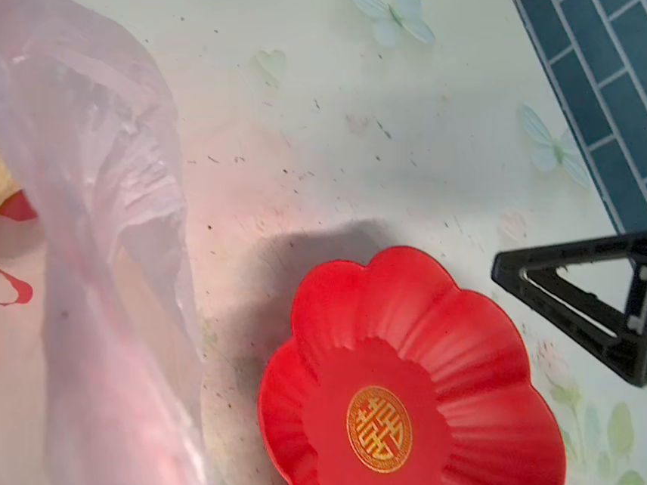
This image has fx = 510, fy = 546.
Between the spot at pixel column 267, row 112 and the spot at pixel column 256, row 363, which is further from where the shot was taken? -> The spot at pixel column 267, row 112
depth of the spot at pixel column 206, row 94
(Unit: meters) -> 0.454 metres
What's the z-distance of the spot at pixel column 581, row 50 from the camera, in meters? -> 0.782 metres
Please estimate how far the spot at pixel column 206, row 94 lies from the spot at pixel column 371, row 55. (Unit: meters) -> 0.212 metres
Depth to the spot at pixel column 568, row 468, please. (Unit: meters) -> 0.535 metres
Distance of the spot at pixel column 371, row 55 from the lens, in meters? -> 0.583 metres
Give me the depth of the spot at pixel column 587, row 118. (Unit: meters) -> 0.786 metres
